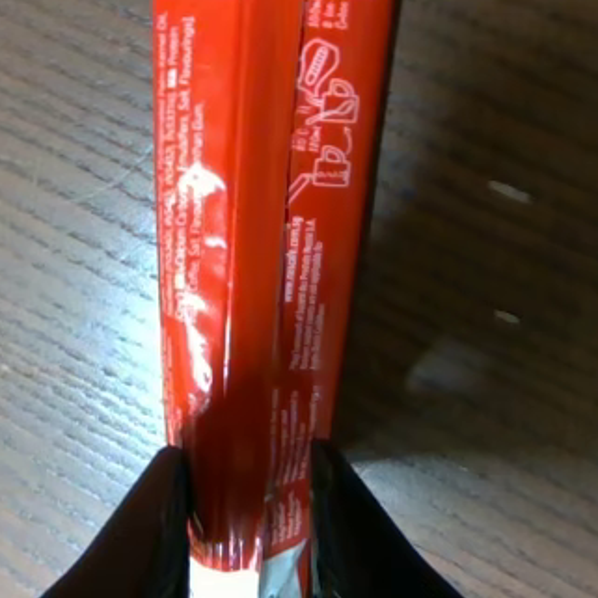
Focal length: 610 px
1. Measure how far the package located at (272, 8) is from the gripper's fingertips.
70 millimeters
